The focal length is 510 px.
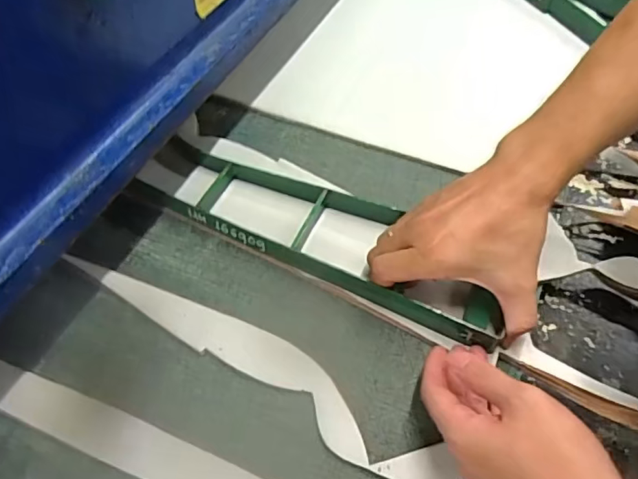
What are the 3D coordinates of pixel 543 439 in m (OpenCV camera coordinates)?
(0.127, 0.113, 0.288)

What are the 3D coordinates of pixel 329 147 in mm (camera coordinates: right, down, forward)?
(11, -98, 545)

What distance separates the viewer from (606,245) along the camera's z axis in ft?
1.705

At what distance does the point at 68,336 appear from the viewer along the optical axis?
0.413 metres

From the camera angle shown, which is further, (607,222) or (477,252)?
(607,222)

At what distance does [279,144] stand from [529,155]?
0.265 m

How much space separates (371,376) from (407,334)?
48 millimetres

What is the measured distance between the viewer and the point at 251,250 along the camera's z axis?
462mm

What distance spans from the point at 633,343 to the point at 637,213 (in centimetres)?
13.5

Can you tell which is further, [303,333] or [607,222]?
[607,222]

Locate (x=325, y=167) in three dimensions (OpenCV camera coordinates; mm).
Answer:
(7, -75, 528)

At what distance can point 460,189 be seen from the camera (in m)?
0.394

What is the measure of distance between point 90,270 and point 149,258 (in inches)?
1.95

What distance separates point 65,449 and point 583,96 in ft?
1.460

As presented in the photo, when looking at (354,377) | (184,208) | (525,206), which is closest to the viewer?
(525,206)

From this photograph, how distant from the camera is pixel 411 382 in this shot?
402mm

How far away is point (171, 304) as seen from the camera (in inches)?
16.76

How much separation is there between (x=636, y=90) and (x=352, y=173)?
25.7 cm

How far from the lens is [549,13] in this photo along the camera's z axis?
69.5 centimetres

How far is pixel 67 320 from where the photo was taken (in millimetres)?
420

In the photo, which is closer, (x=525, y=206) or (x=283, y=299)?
(x=525, y=206)

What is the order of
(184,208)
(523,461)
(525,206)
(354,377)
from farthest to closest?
1. (184,208)
2. (354,377)
3. (525,206)
4. (523,461)

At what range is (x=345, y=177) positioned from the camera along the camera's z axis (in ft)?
1.715
